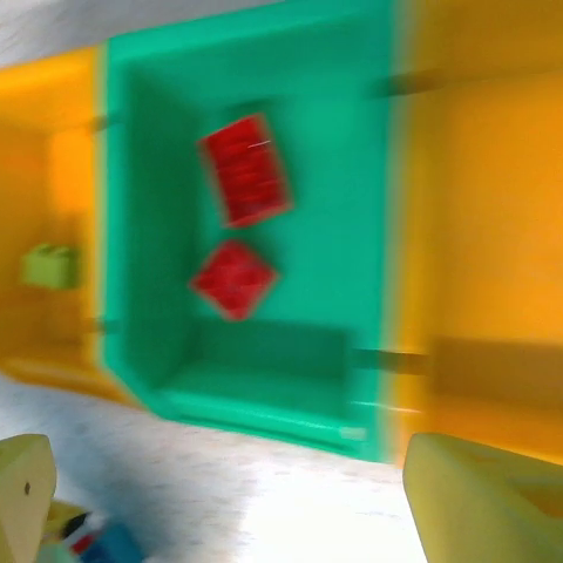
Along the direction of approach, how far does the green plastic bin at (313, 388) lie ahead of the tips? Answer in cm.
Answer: 11.2 cm
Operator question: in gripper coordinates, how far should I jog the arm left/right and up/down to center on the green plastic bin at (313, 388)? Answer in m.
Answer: right: 0.044 m, down: 0.073 m
